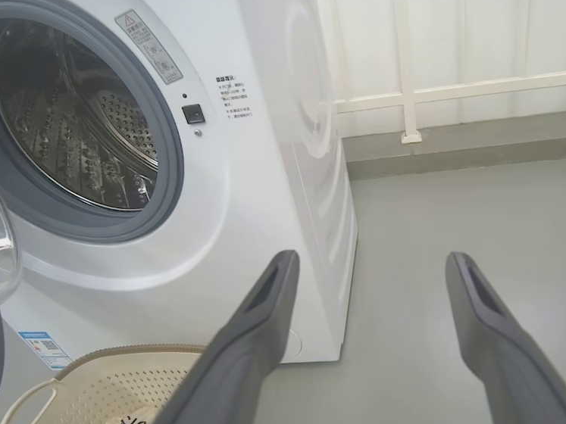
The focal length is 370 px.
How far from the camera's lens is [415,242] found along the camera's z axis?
2.940ft

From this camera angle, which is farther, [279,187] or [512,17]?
[512,17]

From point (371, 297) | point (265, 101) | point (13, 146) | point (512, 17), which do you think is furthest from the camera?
point (512, 17)

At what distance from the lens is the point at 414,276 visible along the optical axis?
0.789 m

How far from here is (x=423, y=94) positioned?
1.227 m

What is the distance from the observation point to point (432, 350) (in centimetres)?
60.8

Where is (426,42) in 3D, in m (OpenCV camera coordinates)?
(0.465, -0.563, 1.188)

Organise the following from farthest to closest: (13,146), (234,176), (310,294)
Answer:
(13,146) → (310,294) → (234,176)

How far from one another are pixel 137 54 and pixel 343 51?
3.189 feet

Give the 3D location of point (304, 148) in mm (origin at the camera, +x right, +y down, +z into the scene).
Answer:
(32, -92, 551)

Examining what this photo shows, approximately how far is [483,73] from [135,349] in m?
1.253

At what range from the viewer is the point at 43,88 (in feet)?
2.592

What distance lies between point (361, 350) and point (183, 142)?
454mm

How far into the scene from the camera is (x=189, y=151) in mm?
502

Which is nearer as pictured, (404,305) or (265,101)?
(265,101)

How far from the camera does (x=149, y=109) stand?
0.482m

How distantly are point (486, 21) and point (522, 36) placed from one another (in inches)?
4.92

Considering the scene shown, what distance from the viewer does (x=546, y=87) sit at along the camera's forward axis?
110.7 centimetres

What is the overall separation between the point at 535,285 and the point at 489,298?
0.742 m

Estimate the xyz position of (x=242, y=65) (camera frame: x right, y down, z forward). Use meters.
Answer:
(-0.040, -0.152, 0.412)

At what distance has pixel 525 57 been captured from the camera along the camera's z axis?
1083 mm

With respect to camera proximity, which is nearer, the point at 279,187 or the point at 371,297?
the point at 279,187

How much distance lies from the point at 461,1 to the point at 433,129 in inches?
16.80
